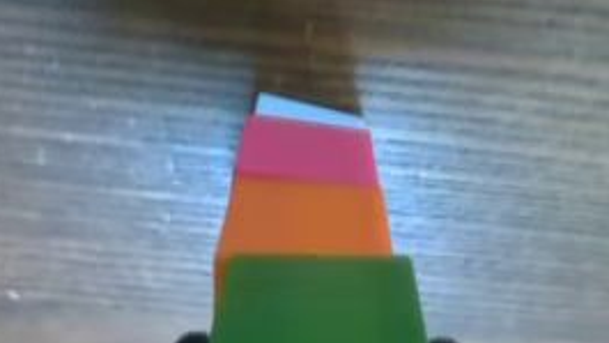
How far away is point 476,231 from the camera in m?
0.192

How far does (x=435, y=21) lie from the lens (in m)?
0.169

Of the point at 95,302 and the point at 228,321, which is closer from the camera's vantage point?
the point at 228,321

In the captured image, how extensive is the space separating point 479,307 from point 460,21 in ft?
0.254

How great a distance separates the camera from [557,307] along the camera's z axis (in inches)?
7.91

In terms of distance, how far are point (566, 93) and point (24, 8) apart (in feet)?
0.414

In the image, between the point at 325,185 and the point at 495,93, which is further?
the point at 495,93

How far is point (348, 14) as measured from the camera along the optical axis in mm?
169

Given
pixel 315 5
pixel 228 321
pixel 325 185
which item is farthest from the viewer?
pixel 315 5

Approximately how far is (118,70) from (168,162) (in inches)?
1.00

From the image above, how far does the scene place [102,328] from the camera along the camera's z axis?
0.204 metres

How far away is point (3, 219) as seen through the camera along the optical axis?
0.190 meters

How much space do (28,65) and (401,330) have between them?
0.393ft

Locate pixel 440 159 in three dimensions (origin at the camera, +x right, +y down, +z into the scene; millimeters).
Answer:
(33, -3, 183)

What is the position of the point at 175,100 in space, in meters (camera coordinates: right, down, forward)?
(-0.030, -0.017, 0.177)

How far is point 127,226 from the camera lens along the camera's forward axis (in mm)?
191

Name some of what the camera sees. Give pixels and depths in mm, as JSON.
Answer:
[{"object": "pink cube", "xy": [306, 150], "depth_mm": 154}, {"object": "green cube", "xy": [313, 332], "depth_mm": 91}, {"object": "white cube", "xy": [299, 107], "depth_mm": 176}, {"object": "orange cube", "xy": [306, 217], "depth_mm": 129}]

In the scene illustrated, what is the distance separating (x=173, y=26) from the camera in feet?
0.558
